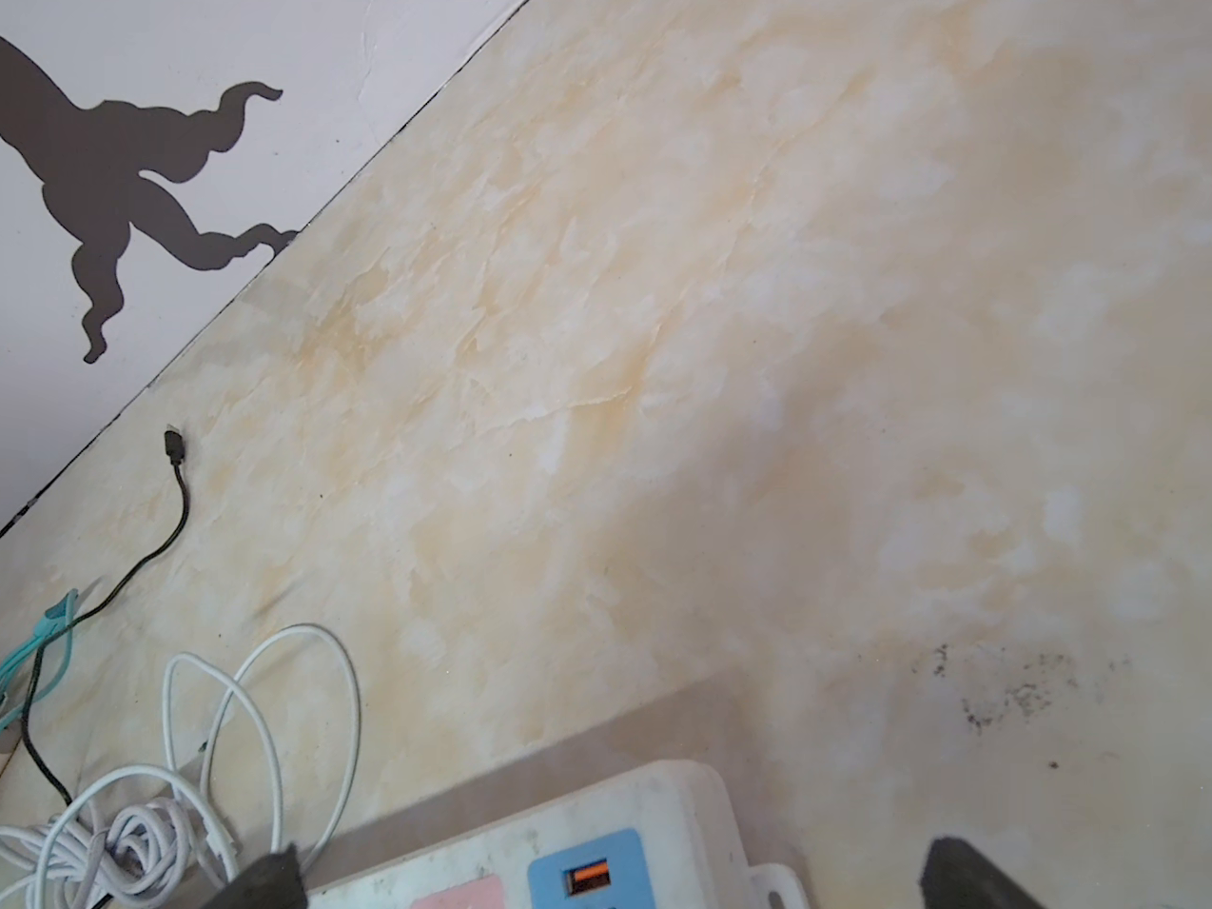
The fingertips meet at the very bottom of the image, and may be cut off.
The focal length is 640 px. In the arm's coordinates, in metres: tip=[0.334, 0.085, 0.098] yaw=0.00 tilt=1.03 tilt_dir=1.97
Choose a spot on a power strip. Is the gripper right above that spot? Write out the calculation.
Power strip: pixel (701, 802)
Where the gripper would land: (781, 862)
Error right in the picture ≈ -0.011 m
Error up in the picture ≈ 0.012 m
Picture right, in the arm's axes = (cos(yaw), sin(yaw)) = (cos(0.00), sin(0.00)) = (1.000, 0.000)
Picture up, in the arm's axes = (-sin(yaw), cos(yaw)) = (0.000, 1.000)
Move = error right × picture right + error up × picture up = -0.011 × (1.000, 0.000) + 0.012 × (0.000, 1.000) = (-0.011, 0.012) m
Goal = tip + move = (0.334, 0.085) + (-0.011, 0.012) = (0.323, 0.097) m
Length of the move = √((-0.011)² + 0.012²) = 0.016 m
Lined up (within 0.02 m)? 0.016 < 0.02, so yes
